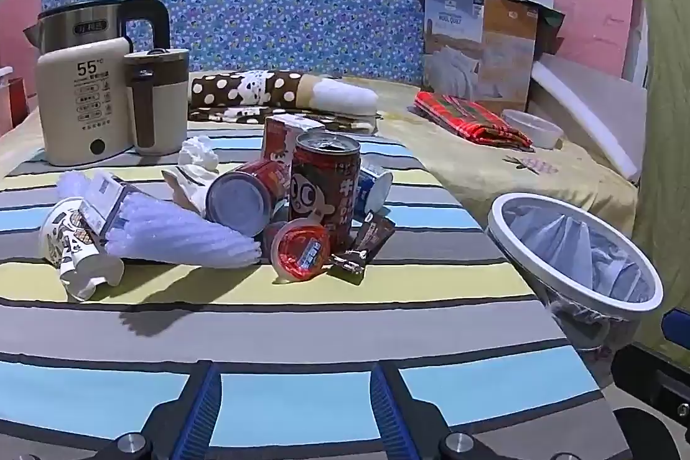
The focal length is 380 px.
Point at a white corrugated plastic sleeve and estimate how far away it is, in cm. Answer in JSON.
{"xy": [185, 231], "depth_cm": 21.5}
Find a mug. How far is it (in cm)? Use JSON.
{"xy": [156, 100], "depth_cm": 40.7}
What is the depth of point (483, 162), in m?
0.788
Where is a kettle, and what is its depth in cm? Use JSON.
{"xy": [85, 95], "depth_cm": 39.0}
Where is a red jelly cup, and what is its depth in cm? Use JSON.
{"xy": [301, 248], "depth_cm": 27.0}
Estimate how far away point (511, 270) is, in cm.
30.5
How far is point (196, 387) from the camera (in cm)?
9.9
